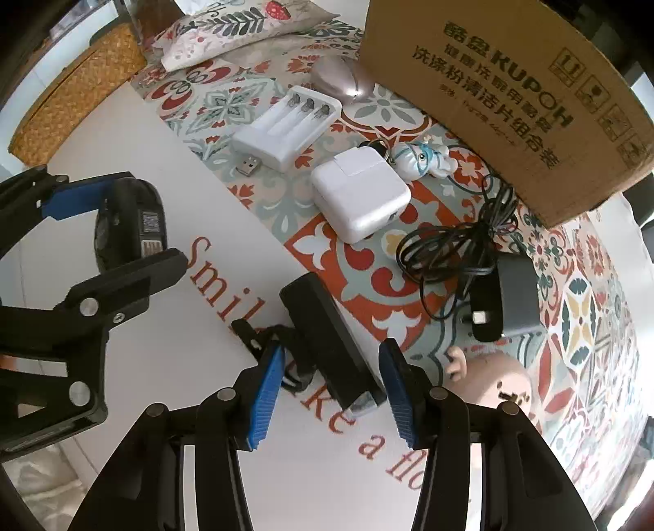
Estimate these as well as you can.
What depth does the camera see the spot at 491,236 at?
approximately 0.13 metres

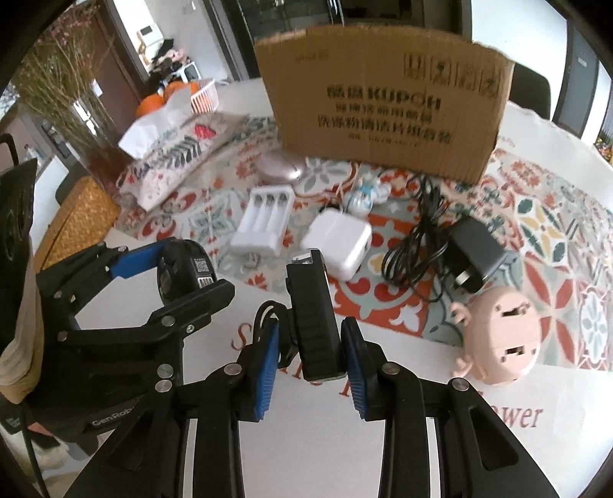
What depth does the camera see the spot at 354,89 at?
approximately 0.16 metres

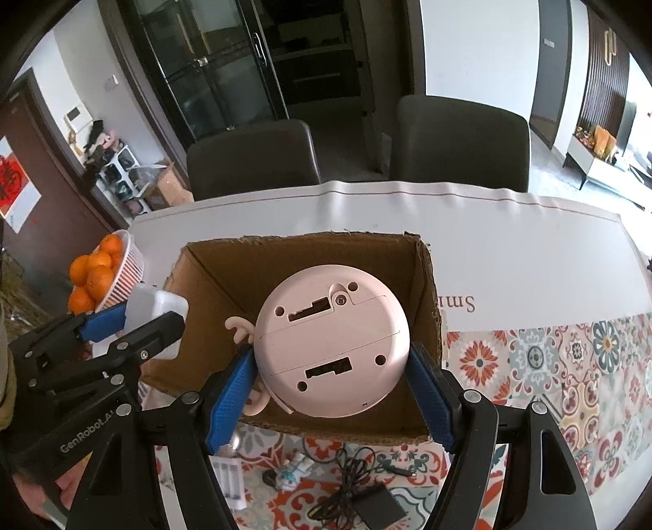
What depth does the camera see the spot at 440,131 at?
approximately 0.49 metres

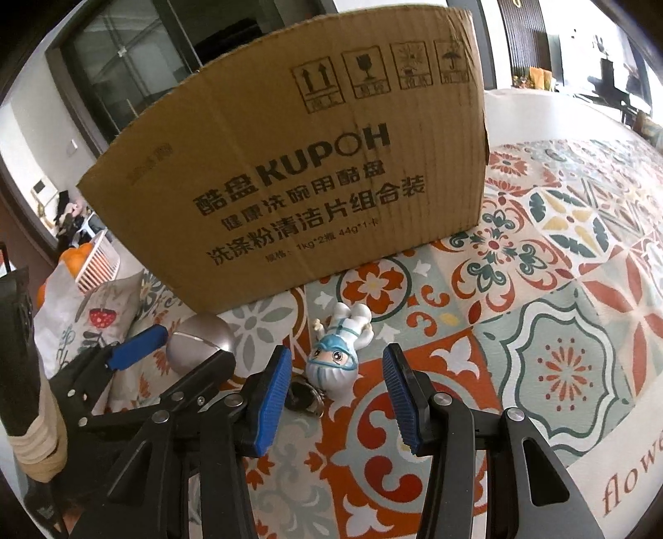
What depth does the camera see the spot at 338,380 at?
approximately 0.11 metres

